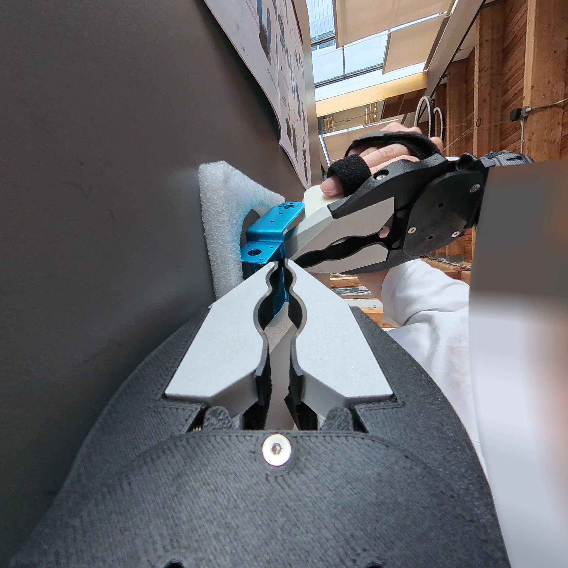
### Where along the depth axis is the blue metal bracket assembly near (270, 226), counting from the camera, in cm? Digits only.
15.4

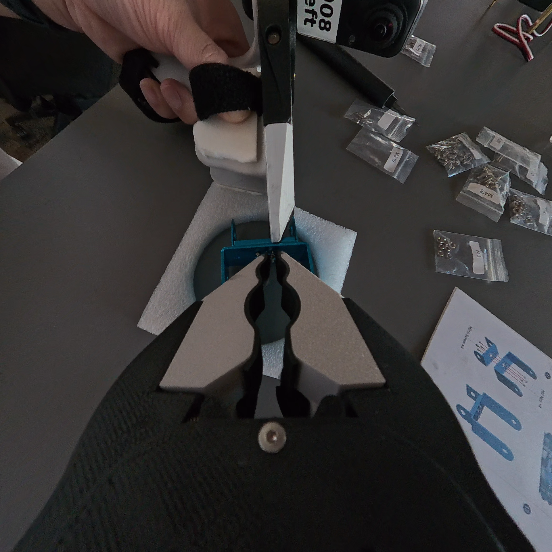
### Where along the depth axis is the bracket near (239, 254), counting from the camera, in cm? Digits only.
14.9

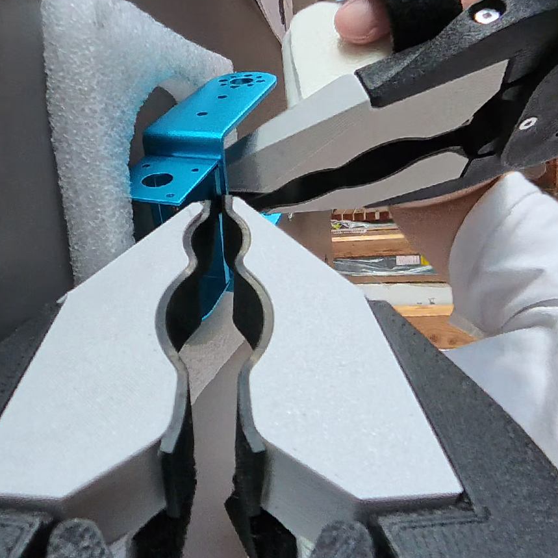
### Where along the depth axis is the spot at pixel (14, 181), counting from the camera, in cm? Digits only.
10.3

